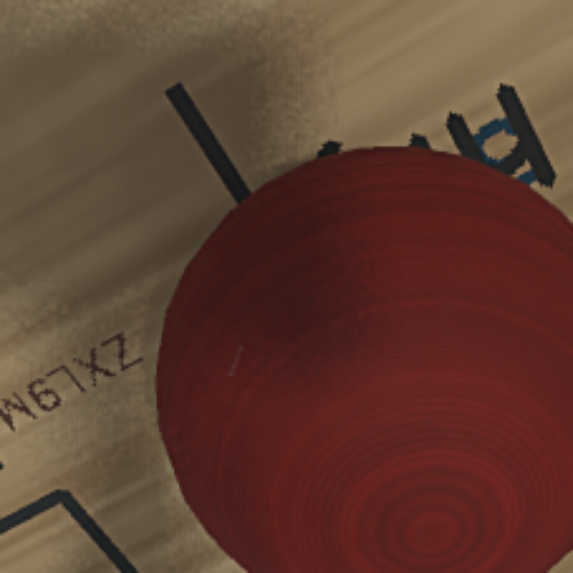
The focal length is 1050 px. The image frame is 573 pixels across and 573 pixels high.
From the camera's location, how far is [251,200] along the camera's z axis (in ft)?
0.462

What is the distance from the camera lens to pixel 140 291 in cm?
17.9

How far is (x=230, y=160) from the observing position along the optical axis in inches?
6.68

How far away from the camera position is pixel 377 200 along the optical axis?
5.04 inches

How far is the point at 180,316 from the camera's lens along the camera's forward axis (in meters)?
0.137

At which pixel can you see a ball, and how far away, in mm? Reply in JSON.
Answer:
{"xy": [397, 384], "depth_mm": 117}
